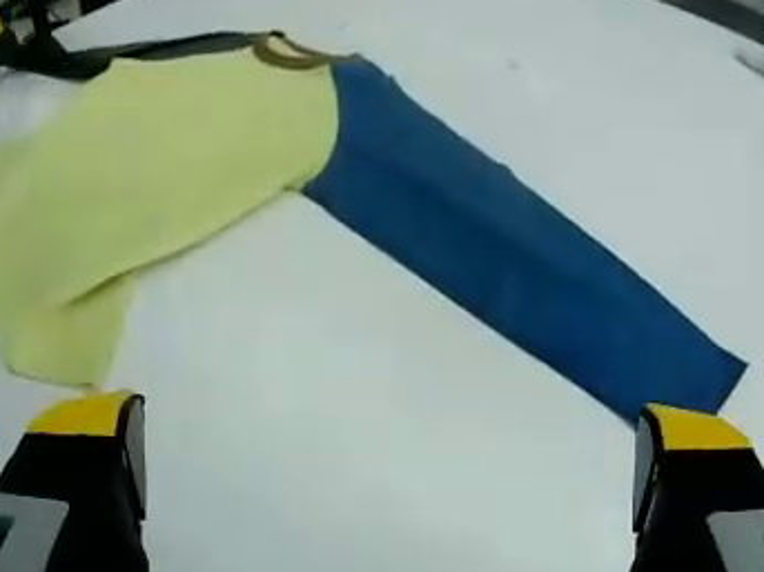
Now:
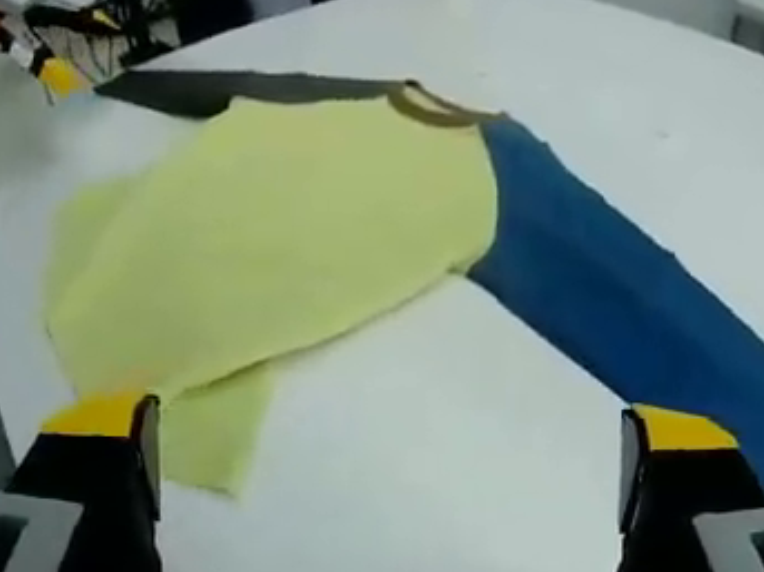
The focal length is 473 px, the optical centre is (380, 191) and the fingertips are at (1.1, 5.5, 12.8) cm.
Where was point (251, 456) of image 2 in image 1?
[112, 353]
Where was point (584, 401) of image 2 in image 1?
[407, 298]
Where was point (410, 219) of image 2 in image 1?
[257, 149]
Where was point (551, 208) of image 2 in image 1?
[388, 132]
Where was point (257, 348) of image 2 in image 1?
[120, 264]
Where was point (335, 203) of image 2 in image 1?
[194, 141]
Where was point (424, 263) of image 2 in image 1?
[264, 185]
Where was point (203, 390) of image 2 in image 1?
[76, 303]
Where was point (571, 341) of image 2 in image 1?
[393, 243]
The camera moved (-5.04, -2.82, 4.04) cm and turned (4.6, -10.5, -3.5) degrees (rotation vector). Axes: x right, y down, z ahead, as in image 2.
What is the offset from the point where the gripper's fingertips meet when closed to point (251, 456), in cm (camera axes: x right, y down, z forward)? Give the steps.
Same point in image 1: (112, 353)
Lens distortion: too large to triangulate
Estimated depth ≈ 20.1 cm
Right of the camera ≈ -6.4 cm
Down from the camera ≈ 13.1 cm
From the fingertips = (right, down, depth) - fingertips = (-6.4, 13.1, 20.1) - (1.1, 5.5, 12.8) = (-7.5, 7.6, 7.3) cm
Would closing now pinch that exact spot? no
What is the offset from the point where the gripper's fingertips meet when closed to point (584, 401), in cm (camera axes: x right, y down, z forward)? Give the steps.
Same point in image 1: (407, 298)
Lens distortion: too large to triangulate
Estimated depth ≈ 21.7 cm
Right of the camera ≈ 10.8 cm
Down from the camera ≈ 11.2 cm
From the fingertips = (right, down, depth) - fingertips = (10.8, 11.2, 21.7) - (1.1, 5.5, 12.8) = (9.7, 5.7, 8.9) cm
Would closing now pinch that exact spot? no
